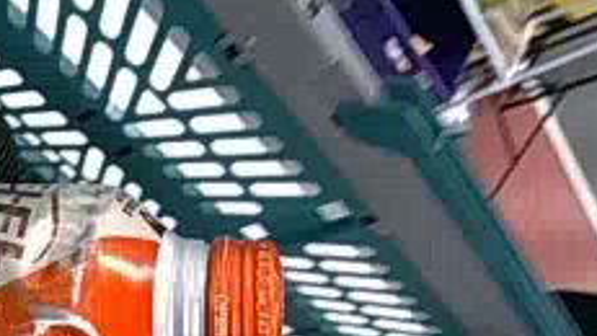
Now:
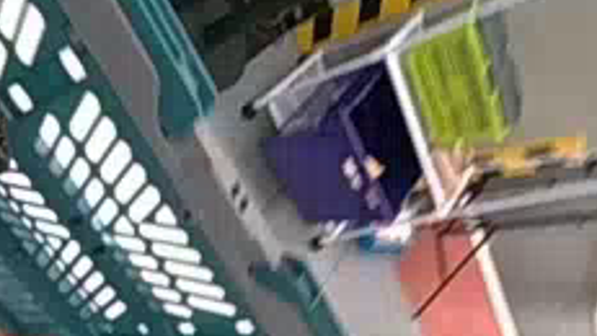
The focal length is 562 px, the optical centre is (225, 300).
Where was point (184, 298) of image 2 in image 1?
[247, 188]
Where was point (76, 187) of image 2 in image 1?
[74, 63]
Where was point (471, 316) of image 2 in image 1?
[548, 195]
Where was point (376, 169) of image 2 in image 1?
[423, 46]
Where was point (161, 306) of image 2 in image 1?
[216, 206]
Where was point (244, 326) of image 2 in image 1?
[332, 211]
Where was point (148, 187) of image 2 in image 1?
[171, 29]
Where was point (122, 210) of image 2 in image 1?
[142, 79]
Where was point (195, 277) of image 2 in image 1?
[257, 154]
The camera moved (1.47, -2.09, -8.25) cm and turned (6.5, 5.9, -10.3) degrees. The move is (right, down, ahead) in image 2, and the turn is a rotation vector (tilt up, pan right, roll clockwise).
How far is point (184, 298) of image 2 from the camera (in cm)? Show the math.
In image 1: (247, 188)
Lens distortion: small
With the camera's turn undone = (247, 188) rotated by (-6.5, -5.9, 10.3) degrees = (203, 253)
Parallax in y = 253 - 298 = -45 px
Pixels from centre = 253 - 300 = -47 px
Depth = (focal length · move down - pixels from centre · move ahead) / parallax = (562 · (-2.09) - (-47) · (-8.25)) / (-45) = (-1174.58 - 387.75) / (-45) = -1562.33 / (-45) = 34.7 cm
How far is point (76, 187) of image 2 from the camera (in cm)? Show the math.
In image 1: (74, 63)
Lens distortion: small
With the camera's turn undone = (74, 63) rotated by (-6.5, -5.9, 10.3) degrees = (58, 102)
Parallax in y = 102 - 187 = -85 px
Pixels from centre = 102 - 300 = -198 px
Depth = (focal length · move down - pixels from centre · move ahead) / parallax = (562 · (-2.09) - (-198) · (-8.25)) / (-85) = (-1174.58 - 1633.5) / (-85) = -2808.08 / (-85) = 33.0 cm
